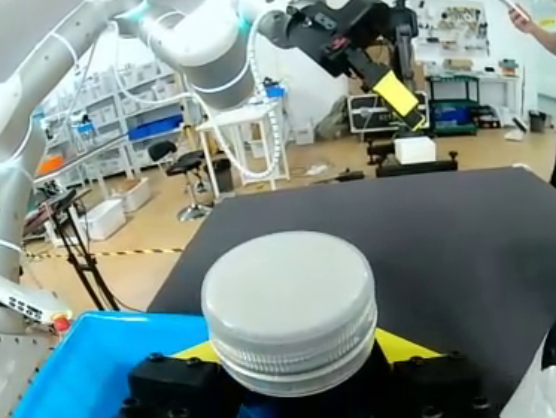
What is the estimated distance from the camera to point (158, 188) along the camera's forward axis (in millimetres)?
3491

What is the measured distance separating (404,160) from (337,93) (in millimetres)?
2039

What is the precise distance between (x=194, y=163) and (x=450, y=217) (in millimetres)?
2289

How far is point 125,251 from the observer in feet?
7.359

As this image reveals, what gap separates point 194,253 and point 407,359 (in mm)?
435

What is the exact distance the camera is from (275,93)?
3.055m

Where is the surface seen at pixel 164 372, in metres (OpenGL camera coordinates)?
(-0.034, -0.045, -0.077)

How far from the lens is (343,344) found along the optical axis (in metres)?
0.068

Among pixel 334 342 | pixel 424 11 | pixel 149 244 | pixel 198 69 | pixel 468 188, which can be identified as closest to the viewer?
pixel 334 342

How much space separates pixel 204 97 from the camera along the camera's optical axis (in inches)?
18.71

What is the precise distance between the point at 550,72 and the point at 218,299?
525.4 cm

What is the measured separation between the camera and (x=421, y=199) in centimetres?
50.0

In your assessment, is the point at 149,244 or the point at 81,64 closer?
the point at 149,244

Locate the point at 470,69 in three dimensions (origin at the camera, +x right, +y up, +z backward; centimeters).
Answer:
(264.3, 203.5, -354.5)

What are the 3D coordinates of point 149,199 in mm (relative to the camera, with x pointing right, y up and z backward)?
(-1384, 112, -3204)

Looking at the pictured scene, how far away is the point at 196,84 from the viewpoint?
17.24 inches

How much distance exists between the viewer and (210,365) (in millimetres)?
85

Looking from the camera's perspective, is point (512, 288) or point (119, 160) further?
point (119, 160)

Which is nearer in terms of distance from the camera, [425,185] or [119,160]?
[425,185]

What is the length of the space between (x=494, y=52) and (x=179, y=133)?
468.0 cm

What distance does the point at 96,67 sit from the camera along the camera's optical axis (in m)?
4.053

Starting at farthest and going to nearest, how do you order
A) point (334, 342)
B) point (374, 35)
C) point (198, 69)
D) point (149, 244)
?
point (149, 244) > point (198, 69) > point (374, 35) > point (334, 342)

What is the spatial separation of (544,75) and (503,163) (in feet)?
8.061
